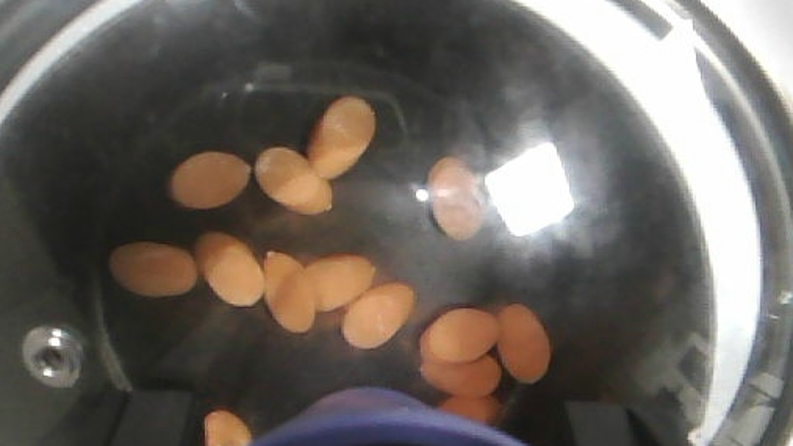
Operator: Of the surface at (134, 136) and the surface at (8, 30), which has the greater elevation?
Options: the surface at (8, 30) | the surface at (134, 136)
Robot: the surface at (8, 30)
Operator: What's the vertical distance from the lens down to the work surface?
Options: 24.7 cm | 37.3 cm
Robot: 24.7 cm
